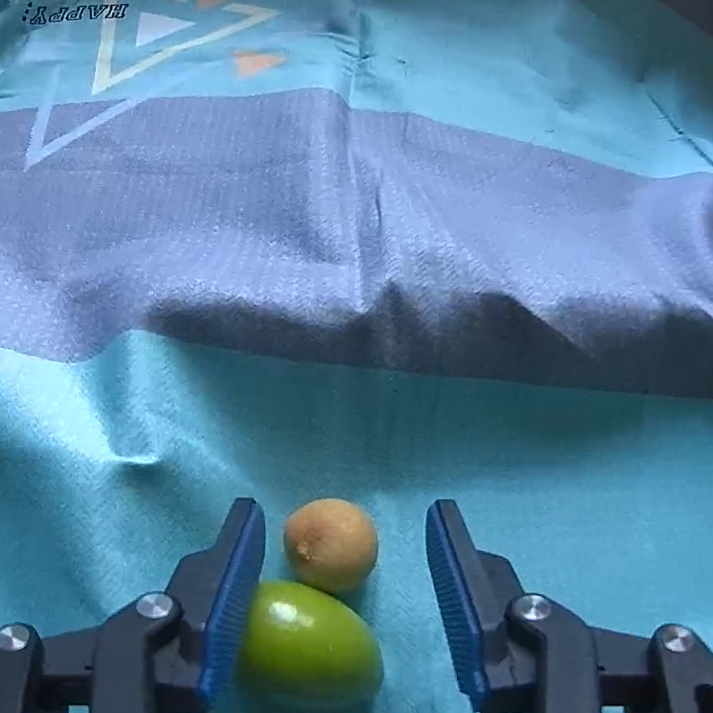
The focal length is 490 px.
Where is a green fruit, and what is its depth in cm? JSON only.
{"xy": [307, 657], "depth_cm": 10.3}
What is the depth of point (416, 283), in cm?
14.7
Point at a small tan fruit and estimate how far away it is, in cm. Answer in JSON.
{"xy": [331, 543], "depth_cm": 12.3}
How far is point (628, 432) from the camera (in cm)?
16.7
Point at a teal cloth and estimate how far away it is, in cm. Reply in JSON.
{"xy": [30, 507], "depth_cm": 10.8}
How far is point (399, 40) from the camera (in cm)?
25.5
